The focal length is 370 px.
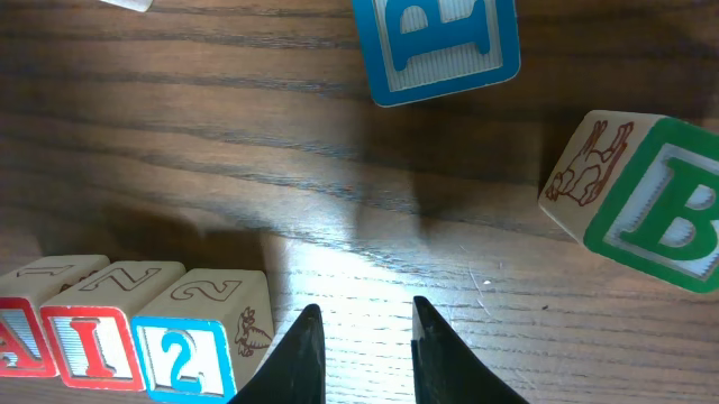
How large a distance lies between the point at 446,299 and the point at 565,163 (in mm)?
55

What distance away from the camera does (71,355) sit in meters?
0.11

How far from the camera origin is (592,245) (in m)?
0.08

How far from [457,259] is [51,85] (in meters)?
0.14

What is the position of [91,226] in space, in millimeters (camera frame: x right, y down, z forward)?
(-97, 9, 133)

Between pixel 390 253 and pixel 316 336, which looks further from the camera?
pixel 390 253

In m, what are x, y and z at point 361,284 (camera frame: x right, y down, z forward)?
(0.002, 0.028, 0.123)

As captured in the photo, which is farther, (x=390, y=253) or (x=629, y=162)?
(x=390, y=253)

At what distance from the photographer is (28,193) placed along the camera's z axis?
0.436 feet

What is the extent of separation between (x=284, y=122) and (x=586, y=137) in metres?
0.08

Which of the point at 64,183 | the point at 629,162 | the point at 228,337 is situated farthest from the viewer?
the point at 64,183

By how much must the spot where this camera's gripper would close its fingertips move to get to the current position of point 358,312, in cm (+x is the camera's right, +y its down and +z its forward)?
(0.1, 0.4, 3.1)

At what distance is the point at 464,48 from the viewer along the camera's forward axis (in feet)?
0.23

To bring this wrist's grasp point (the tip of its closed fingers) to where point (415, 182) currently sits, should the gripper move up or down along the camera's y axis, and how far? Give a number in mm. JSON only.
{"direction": "up", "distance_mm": 40}

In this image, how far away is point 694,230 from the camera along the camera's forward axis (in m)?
0.07

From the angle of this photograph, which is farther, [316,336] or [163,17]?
[163,17]

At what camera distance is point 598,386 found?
4.73 inches

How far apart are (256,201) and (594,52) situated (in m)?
0.11

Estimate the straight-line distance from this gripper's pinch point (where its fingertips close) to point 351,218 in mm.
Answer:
36

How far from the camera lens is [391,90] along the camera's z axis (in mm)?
76

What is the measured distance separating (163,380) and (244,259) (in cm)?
4.3

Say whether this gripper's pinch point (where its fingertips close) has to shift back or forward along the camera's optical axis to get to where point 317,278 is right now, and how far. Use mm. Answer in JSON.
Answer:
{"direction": "forward", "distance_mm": 30}

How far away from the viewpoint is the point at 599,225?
0.252 ft

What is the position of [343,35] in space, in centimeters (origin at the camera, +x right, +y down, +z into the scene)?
(-0.4, -4.6, 10.2)

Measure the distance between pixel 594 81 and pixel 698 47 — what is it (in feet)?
0.08

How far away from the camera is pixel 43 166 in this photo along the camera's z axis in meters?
0.13

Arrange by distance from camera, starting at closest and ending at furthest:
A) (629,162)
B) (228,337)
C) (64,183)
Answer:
1. (629,162)
2. (228,337)
3. (64,183)
